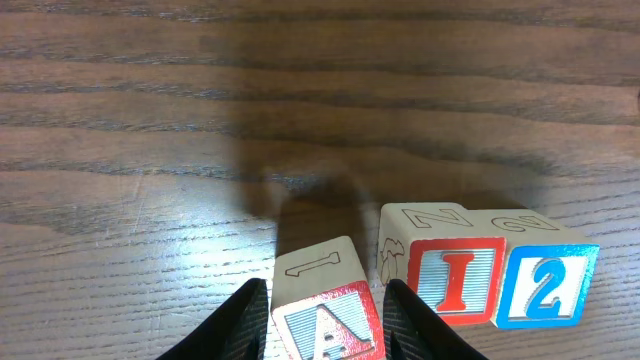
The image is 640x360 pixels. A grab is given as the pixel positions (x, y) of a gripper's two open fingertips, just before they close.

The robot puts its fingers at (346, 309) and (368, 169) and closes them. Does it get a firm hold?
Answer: No

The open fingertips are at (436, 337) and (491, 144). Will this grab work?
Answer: Yes

